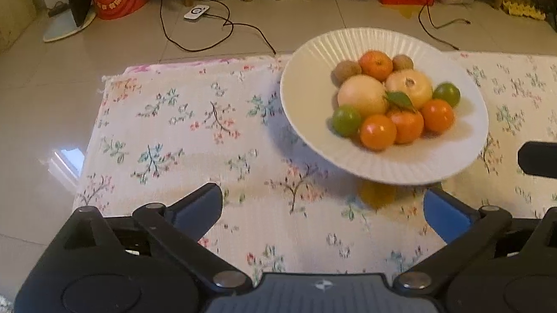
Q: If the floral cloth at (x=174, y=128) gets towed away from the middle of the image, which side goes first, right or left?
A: left
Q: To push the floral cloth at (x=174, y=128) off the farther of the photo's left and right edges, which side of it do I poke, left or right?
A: left
